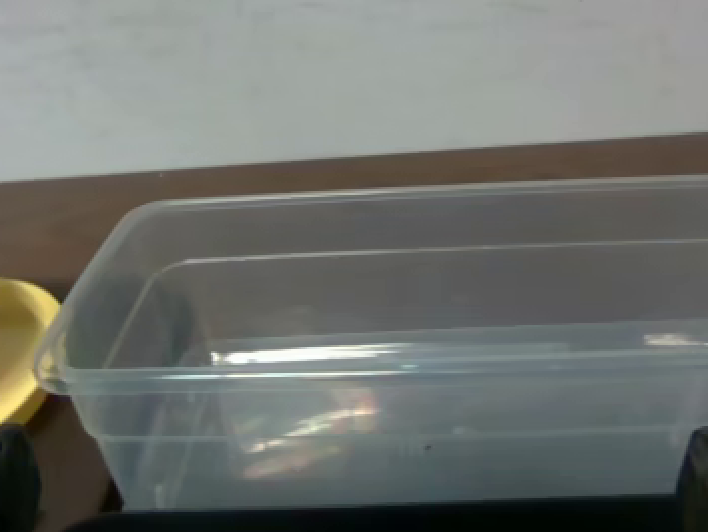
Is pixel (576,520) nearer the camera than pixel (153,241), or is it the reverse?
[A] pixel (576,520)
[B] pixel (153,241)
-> [A] pixel (576,520)
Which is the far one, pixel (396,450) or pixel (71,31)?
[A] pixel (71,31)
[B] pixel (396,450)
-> [A] pixel (71,31)
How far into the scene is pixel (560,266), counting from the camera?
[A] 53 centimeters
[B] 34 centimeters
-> [B] 34 centimeters
